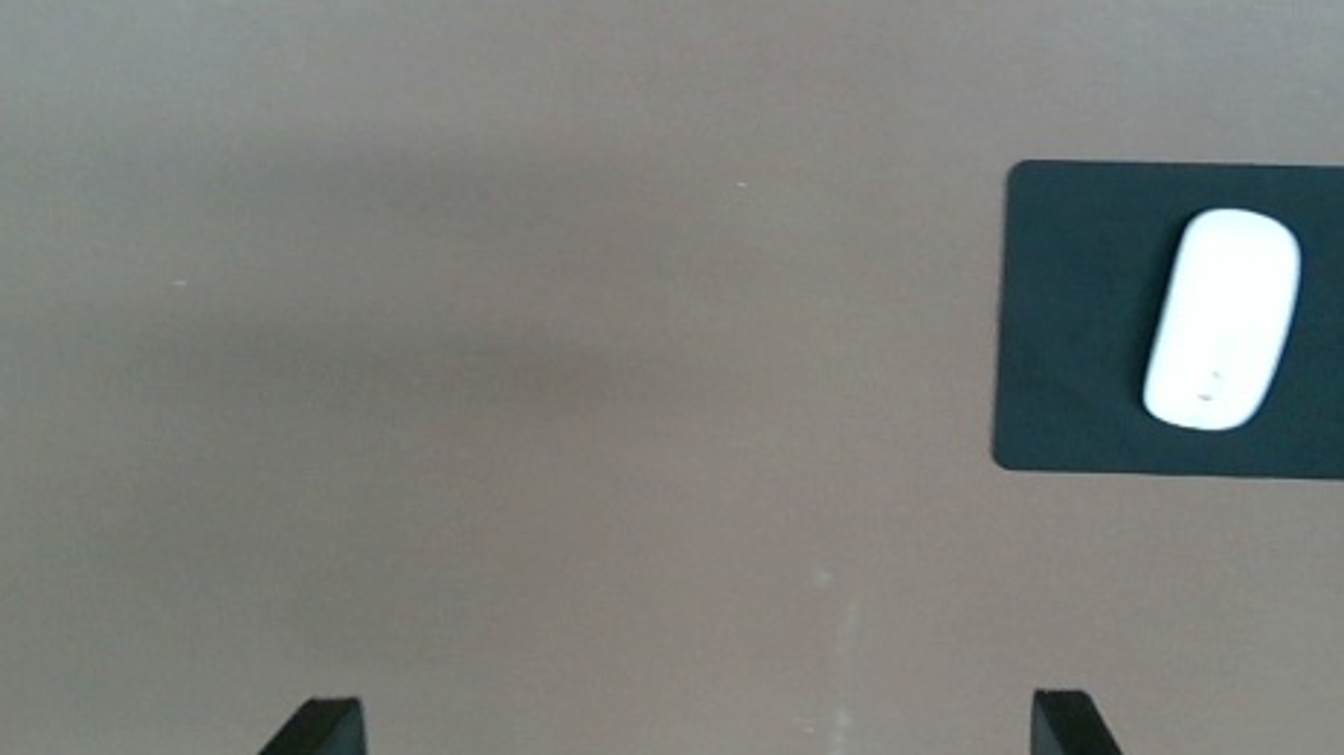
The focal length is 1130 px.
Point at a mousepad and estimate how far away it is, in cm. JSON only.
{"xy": [1092, 230], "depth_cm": 56.1}
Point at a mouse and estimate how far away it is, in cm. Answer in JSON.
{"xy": [1226, 312], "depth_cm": 55.0}
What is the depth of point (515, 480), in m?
0.610
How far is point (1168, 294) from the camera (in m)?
0.560
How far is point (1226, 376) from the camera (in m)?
0.558
